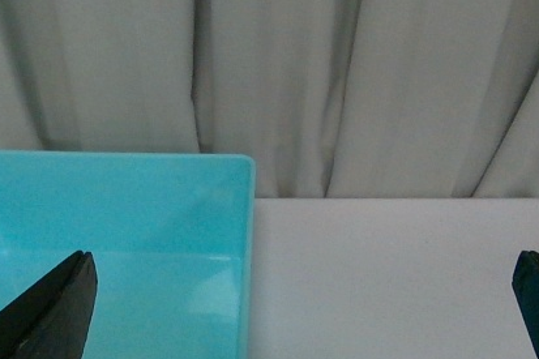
the turquoise bin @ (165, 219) horizontal side vs hand ... left
remaining end effector advance to the turquoise bin (centimeters) ... 27.4
